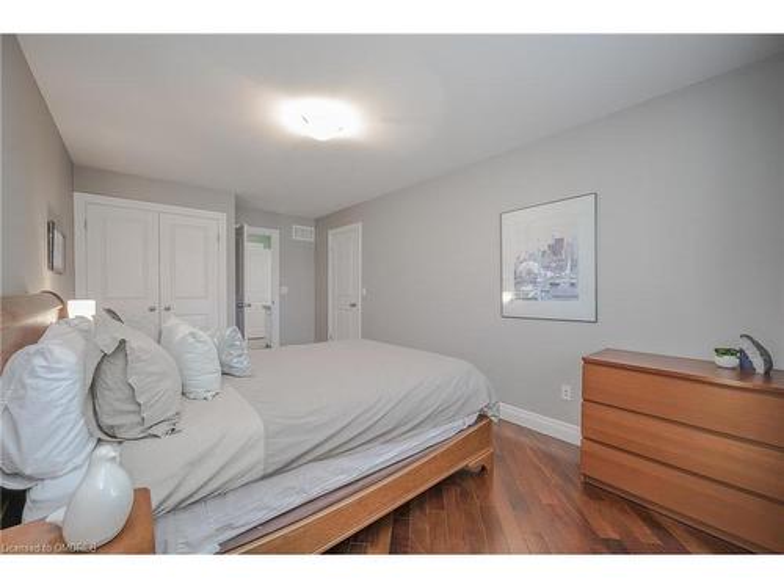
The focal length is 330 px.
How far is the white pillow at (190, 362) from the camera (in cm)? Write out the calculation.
Edge pixels: (173, 316), (211, 399)
Physical size ≈ 40.3 cm
Apparent size = √((211 − 173)² + (399 − 316)²) = 91 px
Distance = focal length × physical size ÷ apparent size = 330 × 40.3 ÷ 91 = 146.1 cm
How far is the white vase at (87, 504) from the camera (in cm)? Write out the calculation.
Edge pixels: (123, 466), (67, 547)
Physical size ≈ 20.7 cm
Apparent size = √((123 − 67)² + (547 − 466)²) = 98 px
Distance = focal length × physical size ÷ apparent size = 330 × 20.7 ÷ 98 = 69.7 cm
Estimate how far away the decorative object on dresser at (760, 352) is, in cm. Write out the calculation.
Edge pixels: (743, 333), (770, 374)
Physical size ≈ 24.0 cm
Apparent size = √((770 − 743)² + (374 − 333)²) = 49 px
Distance = focal length × physical size ÷ apparent size = 330 × 24.0 ÷ 49 = 161.6 cm
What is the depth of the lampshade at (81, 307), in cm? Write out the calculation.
Edge pixels: (66, 309), (96, 309)
Physical size ≈ 20.3 cm
Apparent size = 96 − 66 = 30 px
Distance = focal length × physical size ÷ apparent size = 330 × 20.3 ÷ 30 = 223.3 cm
